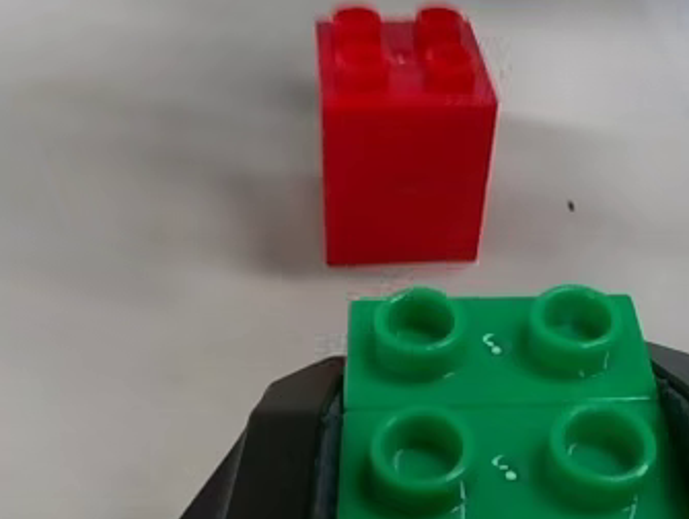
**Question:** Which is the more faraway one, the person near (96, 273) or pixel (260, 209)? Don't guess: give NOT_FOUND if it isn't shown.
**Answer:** NOT_FOUND

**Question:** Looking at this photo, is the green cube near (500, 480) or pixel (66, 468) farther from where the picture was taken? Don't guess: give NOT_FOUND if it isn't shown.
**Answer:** Pixel (66, 468)

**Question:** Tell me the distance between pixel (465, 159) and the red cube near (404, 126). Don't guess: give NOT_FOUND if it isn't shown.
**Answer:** 0.5 inches

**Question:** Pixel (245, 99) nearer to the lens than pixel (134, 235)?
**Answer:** Nope

